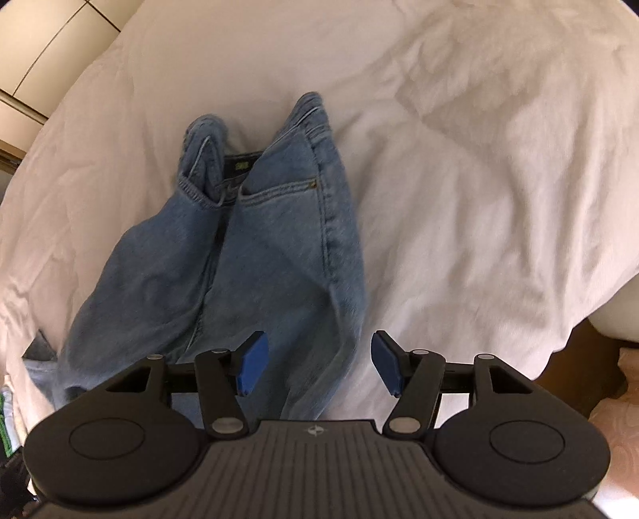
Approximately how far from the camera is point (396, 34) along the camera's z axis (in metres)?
0.299

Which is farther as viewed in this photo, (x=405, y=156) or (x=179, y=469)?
(x=405, y=156)

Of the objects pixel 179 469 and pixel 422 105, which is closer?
pixel 179 469

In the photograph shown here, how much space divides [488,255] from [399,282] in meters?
0.092

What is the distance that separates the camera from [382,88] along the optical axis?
1.014ft

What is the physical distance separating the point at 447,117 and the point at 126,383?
1.148 ft

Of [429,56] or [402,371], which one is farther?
[429,56]

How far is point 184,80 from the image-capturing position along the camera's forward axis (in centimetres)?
38.1

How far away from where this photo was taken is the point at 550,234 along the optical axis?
238 mm

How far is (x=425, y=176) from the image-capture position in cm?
27.7

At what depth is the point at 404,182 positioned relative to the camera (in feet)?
0.923

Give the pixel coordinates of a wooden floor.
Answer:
(591, 371)

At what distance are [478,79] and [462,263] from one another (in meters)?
0.220

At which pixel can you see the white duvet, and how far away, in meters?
(459, 179), 0.266 meters

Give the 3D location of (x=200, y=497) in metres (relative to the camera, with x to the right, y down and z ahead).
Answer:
(-0.020, 0.037, 0.037)

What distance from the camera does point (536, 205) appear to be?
0.241 metres

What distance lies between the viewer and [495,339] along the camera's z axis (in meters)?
0.246

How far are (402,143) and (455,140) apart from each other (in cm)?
5.9

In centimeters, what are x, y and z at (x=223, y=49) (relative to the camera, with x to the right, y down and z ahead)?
(-15.8, -36.3, 36.5)
